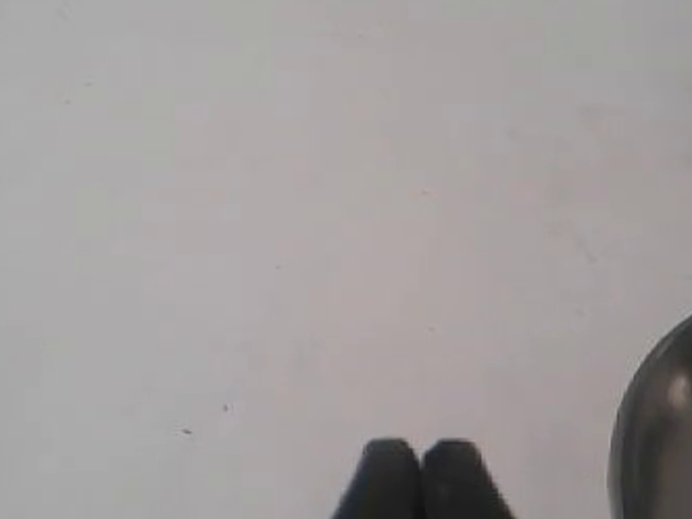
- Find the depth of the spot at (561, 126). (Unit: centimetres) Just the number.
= 51.3
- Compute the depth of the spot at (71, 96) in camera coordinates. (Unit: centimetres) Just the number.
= 51.1
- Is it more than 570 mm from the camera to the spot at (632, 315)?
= No.
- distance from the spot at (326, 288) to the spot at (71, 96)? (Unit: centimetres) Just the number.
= 19.5
